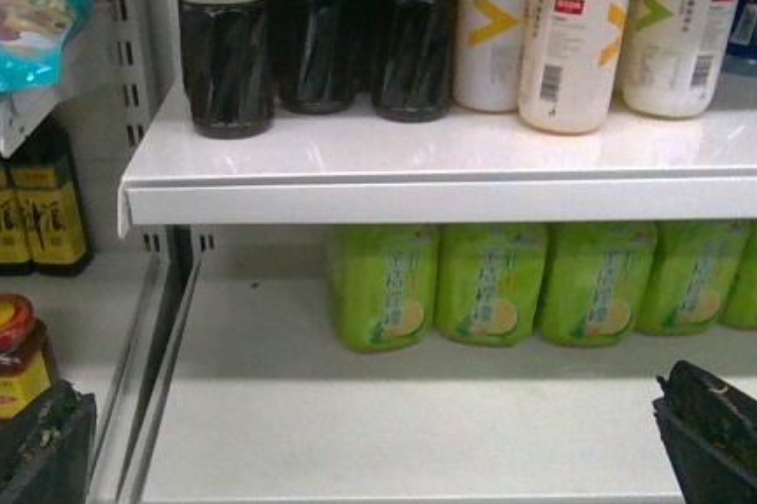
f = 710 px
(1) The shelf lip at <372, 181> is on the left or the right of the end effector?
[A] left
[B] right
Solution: B
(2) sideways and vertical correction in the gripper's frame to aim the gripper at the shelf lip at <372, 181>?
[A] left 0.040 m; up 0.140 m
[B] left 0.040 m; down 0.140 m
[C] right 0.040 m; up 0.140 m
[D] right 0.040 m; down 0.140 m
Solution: D
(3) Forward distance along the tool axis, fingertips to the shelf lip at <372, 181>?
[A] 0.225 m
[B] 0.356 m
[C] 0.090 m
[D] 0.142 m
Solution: B
